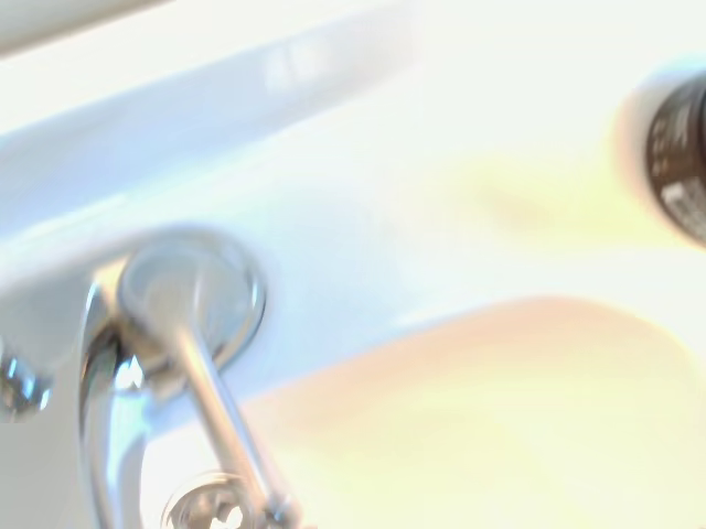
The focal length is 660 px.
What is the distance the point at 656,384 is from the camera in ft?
1.198

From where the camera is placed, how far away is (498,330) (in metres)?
0.365

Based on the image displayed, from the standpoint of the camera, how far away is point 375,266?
0.368 metres

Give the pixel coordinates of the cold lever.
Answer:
(227, 424)

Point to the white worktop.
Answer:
(474, 122)

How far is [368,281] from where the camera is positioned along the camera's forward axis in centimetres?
36.7

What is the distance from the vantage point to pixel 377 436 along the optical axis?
34.8 cm

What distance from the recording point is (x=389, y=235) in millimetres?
372

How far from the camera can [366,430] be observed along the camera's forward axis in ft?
1.144
